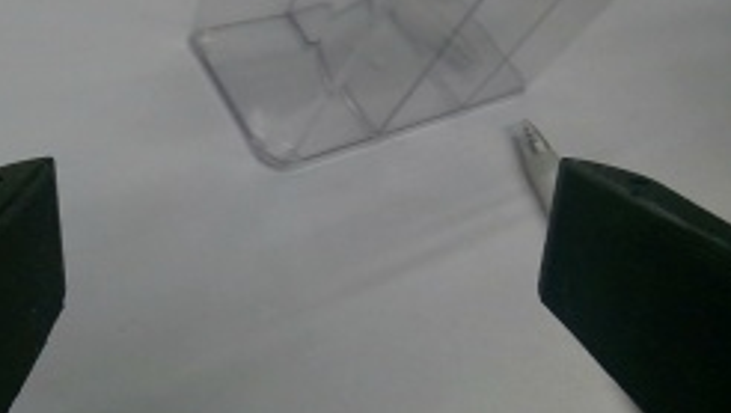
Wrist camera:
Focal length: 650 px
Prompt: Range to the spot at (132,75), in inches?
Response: 7.5 inches.

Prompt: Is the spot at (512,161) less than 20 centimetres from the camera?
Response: No.

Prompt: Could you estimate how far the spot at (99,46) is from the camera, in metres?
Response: 0.192 metres.

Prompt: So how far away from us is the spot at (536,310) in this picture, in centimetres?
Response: 21.0 centimetres.

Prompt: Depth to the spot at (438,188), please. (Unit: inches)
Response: 8.7 inches.

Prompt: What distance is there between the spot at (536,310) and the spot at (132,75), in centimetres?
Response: 14.5 centimetres.

